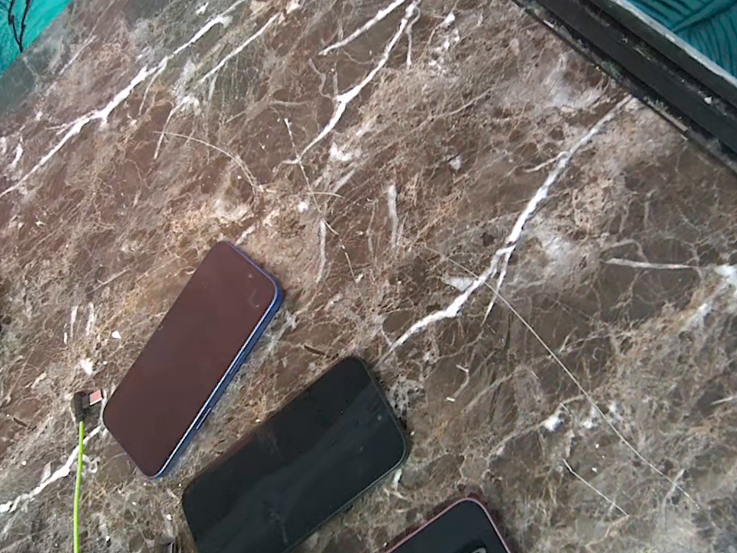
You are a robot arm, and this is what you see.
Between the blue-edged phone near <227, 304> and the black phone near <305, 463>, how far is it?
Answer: 11.7 centimetres
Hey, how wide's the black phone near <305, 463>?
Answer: 7.1 centimetres
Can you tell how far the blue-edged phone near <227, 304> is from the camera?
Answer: 35.3 centimetres
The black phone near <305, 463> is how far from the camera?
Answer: 31.1 centimetres
